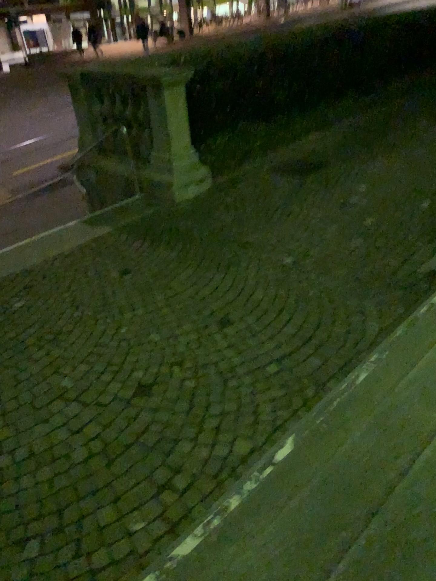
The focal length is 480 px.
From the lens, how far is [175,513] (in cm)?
222

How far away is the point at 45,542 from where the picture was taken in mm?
2203

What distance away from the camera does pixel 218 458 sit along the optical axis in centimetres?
249

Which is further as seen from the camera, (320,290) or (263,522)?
(320,290)

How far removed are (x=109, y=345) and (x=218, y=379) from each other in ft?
3.08

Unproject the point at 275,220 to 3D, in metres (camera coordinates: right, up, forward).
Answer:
(0.57, 0.64, 4.77)

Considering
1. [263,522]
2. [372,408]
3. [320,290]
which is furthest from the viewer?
[320,290]

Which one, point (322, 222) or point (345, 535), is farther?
point (322, 222)

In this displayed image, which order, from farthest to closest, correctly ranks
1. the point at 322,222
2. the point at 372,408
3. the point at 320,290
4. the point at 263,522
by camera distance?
the point at 322,222 → the point at 320,290 → the point at 372,408 → the point at 263,522

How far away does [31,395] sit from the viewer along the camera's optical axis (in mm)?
3125

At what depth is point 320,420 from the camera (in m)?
2.52

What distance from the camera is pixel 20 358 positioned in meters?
3.51

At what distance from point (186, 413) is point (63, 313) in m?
1.67

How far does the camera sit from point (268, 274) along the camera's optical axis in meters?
4.12

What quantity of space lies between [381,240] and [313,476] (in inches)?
105

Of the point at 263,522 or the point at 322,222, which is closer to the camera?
the point at 263,522

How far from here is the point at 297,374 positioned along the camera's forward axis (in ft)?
9.81

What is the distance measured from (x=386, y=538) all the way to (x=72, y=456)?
1696 millimetres

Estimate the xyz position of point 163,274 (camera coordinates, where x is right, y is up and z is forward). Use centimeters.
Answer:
(-49, 9, 436)

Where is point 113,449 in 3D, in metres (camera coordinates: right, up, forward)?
(-0.57, -0.91, 2.65)

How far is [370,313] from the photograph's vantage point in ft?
11.4

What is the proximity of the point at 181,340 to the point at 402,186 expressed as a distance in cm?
301

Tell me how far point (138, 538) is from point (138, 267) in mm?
2765
